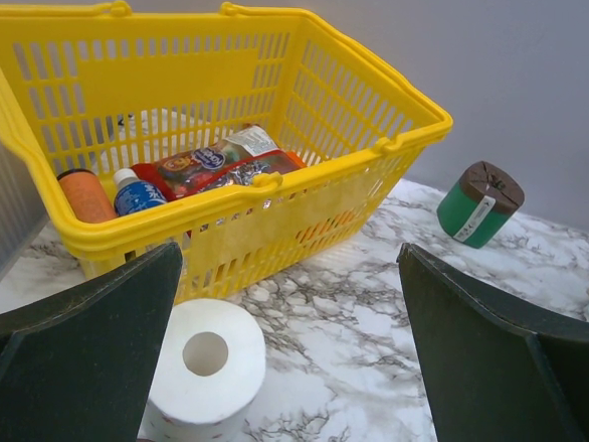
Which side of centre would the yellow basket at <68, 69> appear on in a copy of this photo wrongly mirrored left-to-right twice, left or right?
Left
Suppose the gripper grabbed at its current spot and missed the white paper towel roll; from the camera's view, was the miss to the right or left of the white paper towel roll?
Right
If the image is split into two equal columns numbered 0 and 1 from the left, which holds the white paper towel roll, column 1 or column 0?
Column 0
